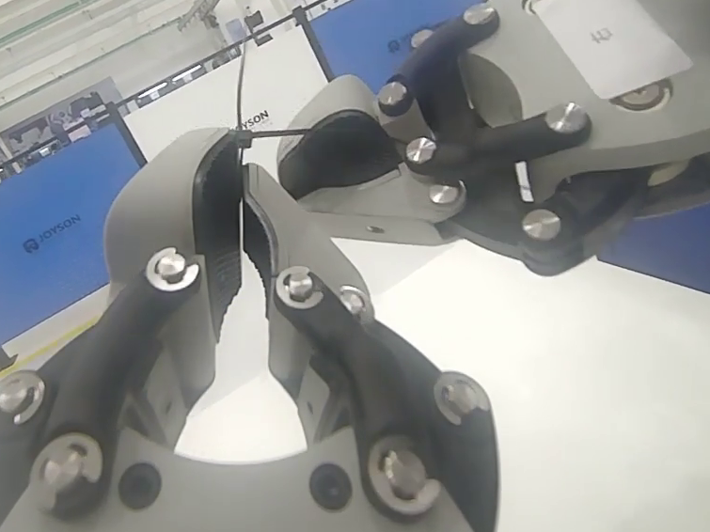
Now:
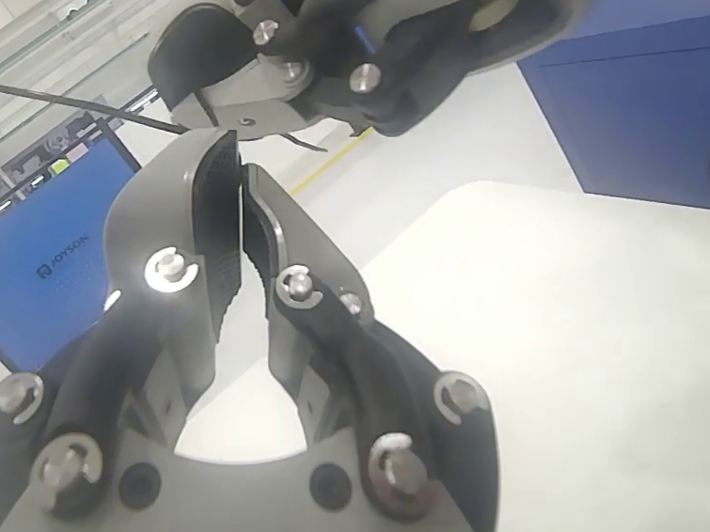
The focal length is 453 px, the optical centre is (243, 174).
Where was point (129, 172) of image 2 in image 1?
[133, 163]
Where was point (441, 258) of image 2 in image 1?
[453, 305]
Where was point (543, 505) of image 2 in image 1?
out of view
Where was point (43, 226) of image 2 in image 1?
[36, 201]
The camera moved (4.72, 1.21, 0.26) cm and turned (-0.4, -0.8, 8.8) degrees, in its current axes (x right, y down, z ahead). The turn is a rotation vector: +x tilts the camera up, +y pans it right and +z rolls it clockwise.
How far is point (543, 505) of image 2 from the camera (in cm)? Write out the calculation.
Same point in image 1: out of view, so can't triangulate
Estimated depth ≈ 27.1 cm
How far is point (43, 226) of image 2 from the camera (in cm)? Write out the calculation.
Same point in image 1: (36, 201)
Lens distortion: small
Without the rotation = (36, 201) rotated by (0.4, 0.8, -8.8) degrees = (50, 228)
Disparity in x = 50 - 43 = 7 px, too small to triangulate
Estimated depth ≈ 291.0 cm
